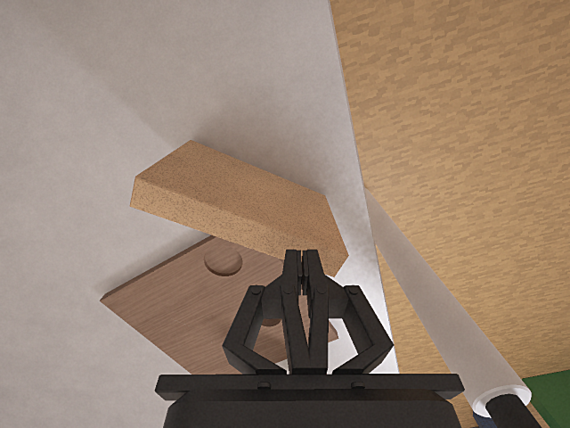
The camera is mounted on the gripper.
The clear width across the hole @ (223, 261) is 4.3 cm.
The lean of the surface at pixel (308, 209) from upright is 0 deg.
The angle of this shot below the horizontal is 63 deg.
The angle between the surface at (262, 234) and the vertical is 90 deg.
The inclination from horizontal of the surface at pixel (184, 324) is 0 deg.
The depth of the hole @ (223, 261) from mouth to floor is 0.5 cm.
